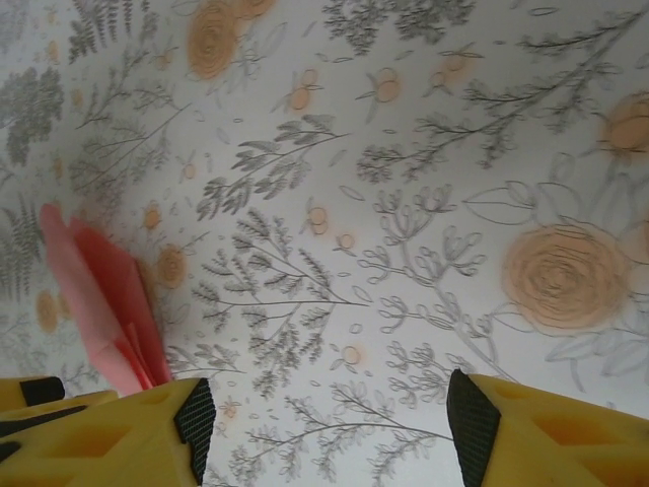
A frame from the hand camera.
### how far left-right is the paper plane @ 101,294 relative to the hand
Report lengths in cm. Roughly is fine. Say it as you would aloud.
seventeen centimetres to the left

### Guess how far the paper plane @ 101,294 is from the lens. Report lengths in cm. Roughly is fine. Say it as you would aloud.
twenty-nine centimetres

